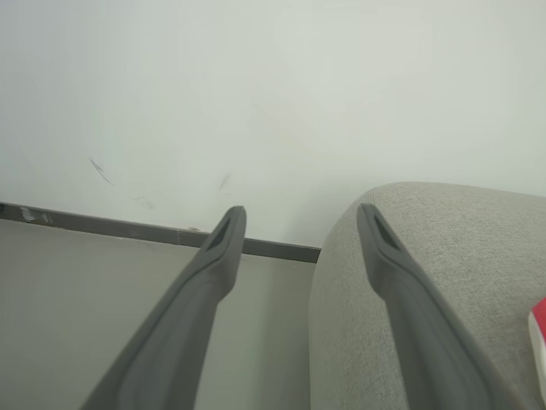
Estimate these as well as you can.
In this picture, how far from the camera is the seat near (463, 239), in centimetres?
About 24.4 centimetres.
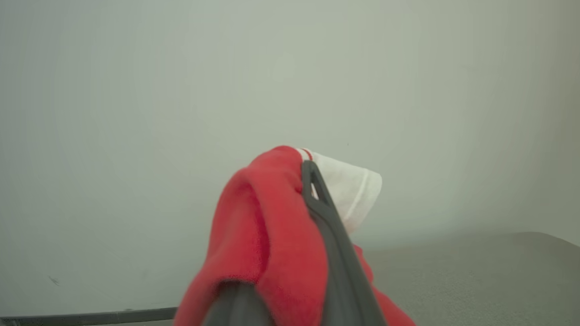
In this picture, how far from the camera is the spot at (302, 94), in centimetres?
About 67.6 centimetres.
